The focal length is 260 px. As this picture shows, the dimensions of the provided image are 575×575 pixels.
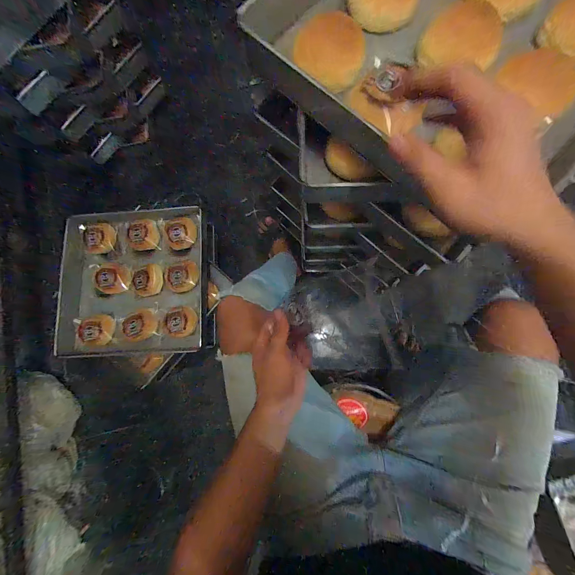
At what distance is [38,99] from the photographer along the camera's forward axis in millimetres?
745

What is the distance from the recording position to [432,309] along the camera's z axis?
0.549 m

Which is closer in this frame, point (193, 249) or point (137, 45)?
point (193, 249)

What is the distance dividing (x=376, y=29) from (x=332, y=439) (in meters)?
0.620

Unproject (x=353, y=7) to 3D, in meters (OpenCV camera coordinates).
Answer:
(0.093, -0.392, 0.366)

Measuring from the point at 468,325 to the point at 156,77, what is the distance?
4.265ft

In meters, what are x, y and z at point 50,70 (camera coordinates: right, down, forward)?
(-0.678, -0.622, 0.749)

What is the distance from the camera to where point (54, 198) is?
0.789 meters

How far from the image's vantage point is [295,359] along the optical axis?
1.127 ft

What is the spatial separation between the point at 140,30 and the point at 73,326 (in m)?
1.000

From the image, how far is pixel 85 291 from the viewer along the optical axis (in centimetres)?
80.8

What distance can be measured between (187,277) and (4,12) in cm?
74.4

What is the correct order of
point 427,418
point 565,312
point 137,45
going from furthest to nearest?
point 137,45
point 427,418
point 565,312

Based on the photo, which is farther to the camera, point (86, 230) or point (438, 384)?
point (86, 230)

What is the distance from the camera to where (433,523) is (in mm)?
354

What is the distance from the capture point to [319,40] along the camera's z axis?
1.091 feet

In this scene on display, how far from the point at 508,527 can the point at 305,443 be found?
0.288 metres

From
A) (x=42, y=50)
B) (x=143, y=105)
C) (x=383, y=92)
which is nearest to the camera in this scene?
(x=383, y=92)

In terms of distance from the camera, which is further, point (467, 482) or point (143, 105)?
point (143, 105)

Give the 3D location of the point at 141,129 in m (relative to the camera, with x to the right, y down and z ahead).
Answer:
(-0.581, -0.629, 1.041)

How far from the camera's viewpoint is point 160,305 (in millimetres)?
769

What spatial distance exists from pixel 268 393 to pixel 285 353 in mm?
54

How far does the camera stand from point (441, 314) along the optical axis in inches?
21.00
